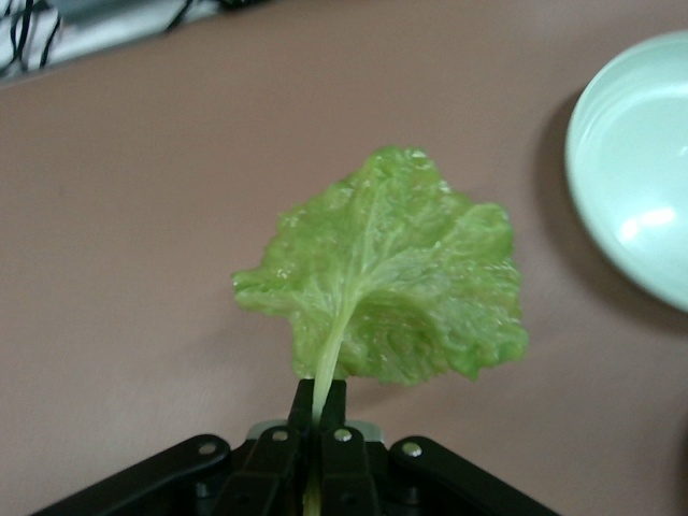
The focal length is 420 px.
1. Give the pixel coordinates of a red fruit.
Not in view
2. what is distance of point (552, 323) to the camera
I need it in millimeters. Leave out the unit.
266
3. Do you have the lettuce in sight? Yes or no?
Yes
